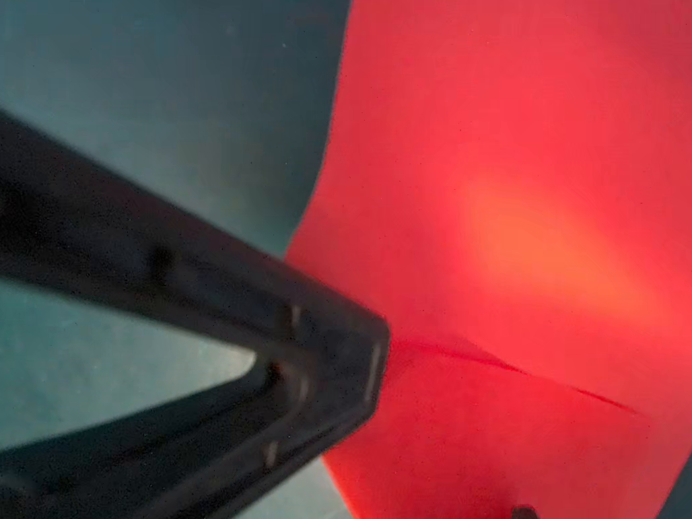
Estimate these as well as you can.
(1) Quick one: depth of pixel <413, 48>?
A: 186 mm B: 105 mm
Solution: B
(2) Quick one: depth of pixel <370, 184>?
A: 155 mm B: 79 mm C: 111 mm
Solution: C
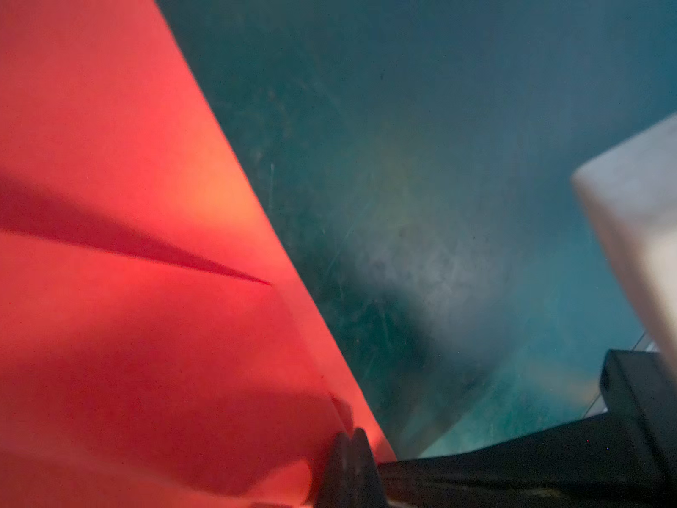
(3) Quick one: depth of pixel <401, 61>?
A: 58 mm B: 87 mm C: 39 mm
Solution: B
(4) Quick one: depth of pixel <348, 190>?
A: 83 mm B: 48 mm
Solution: A
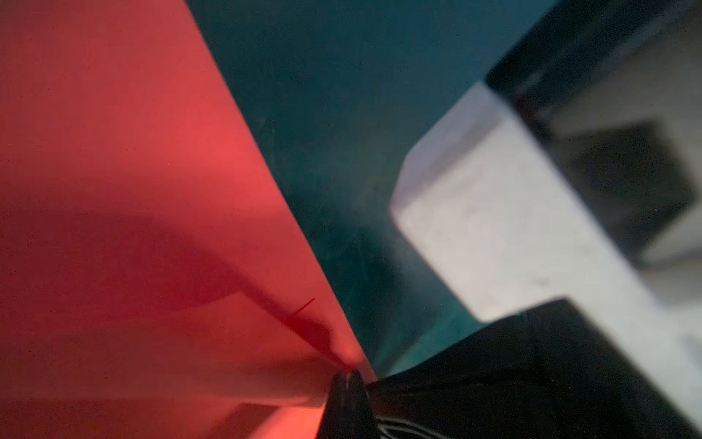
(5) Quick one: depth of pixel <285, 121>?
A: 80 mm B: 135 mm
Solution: A
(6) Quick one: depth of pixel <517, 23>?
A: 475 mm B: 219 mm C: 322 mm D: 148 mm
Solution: D
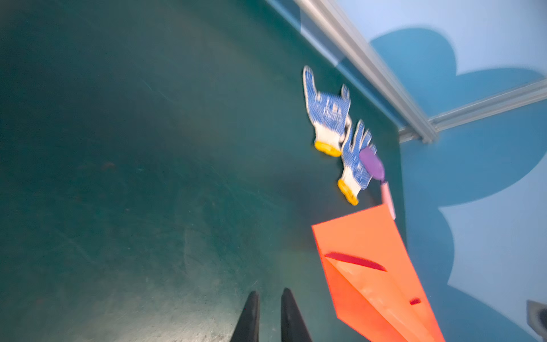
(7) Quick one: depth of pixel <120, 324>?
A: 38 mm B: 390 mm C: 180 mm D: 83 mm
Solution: C
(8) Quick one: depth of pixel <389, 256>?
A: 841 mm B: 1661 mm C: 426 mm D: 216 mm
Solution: D
